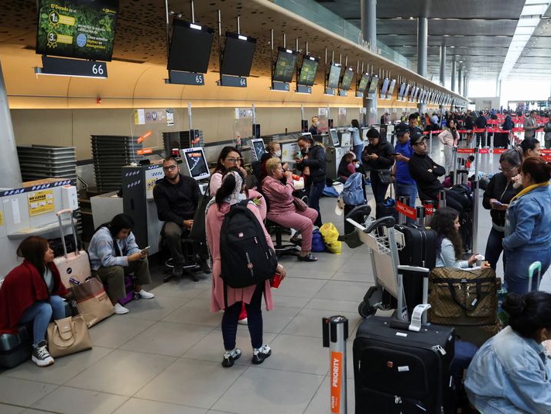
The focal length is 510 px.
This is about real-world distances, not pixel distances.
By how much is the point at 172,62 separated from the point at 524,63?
5170cm

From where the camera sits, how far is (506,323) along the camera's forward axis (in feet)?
9.45

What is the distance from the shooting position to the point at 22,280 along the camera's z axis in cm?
414

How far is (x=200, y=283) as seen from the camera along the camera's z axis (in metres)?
6.18

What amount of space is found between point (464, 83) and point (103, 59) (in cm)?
6966

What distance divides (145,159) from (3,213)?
277 centimetres

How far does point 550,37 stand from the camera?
30347 mm

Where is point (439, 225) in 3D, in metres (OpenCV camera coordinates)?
(1.39, 0.15, 4.33)

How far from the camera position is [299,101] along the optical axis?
21340 mm

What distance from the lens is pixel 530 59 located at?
44.6m

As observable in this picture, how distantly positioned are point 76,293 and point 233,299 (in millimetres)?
1884

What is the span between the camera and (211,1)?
655cm

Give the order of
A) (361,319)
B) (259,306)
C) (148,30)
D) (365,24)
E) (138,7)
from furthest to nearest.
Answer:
(365,24), (148,30), (138,7), (361,319), (259,306)

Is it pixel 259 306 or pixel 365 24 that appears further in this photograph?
pixel 365 24

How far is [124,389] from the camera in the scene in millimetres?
3748

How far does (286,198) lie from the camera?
6.66m

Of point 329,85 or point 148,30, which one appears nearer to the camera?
point 148,30

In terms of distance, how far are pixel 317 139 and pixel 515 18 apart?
50.9 ft

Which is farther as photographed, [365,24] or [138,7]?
[365,24]

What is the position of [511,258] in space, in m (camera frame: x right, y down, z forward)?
(1.86, 0.41, 4.04)

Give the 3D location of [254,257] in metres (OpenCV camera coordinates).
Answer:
(-0.15, 0.36, 3.64)

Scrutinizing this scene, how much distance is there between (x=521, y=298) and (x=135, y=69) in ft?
34.1

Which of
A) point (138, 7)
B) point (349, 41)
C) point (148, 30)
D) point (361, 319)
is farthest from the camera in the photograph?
point (349, 41)
